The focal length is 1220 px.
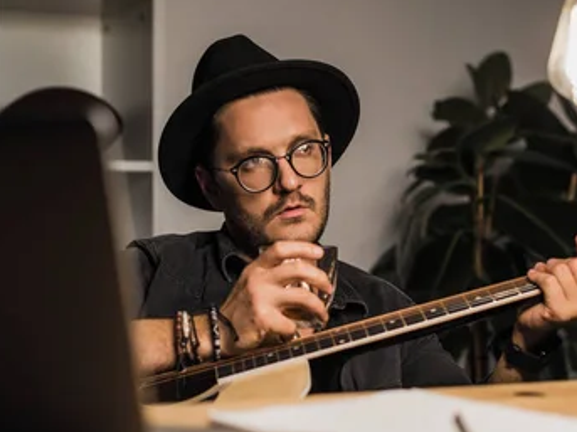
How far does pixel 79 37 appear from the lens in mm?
3300

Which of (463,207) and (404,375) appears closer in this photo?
(404,375)

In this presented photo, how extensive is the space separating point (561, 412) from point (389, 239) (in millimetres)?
2766

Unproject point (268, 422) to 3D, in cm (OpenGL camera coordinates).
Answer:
(-1, -14, -83)

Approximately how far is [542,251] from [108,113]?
1.18 meters

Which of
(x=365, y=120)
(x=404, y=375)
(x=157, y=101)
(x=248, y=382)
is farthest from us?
(x=365, y=120)

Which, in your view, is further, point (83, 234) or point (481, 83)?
point (481, 83)

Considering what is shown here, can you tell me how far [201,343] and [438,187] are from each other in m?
1.65

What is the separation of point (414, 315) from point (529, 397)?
0.69 m

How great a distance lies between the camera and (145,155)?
10.2 feet

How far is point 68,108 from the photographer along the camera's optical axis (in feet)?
10.2

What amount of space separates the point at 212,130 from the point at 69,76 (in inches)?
46.0

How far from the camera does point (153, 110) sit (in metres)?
3.01

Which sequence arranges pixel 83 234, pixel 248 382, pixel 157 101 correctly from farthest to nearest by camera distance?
1. pixel 157 101
2. pixel 248 382
3. pixel 83 234

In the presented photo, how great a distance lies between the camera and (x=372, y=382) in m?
1.97

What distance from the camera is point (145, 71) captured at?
121 inches

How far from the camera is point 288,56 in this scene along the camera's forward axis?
3.54 m

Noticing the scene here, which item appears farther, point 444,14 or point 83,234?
point 444,14

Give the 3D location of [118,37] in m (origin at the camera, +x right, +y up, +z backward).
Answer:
(-0.45, 0.47, -3.23)

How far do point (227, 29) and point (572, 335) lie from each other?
1.29 m

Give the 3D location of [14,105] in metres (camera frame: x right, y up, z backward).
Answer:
(-0.71, 0.29, -3.17)

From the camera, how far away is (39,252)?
1.97 feet

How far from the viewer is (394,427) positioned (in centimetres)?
79
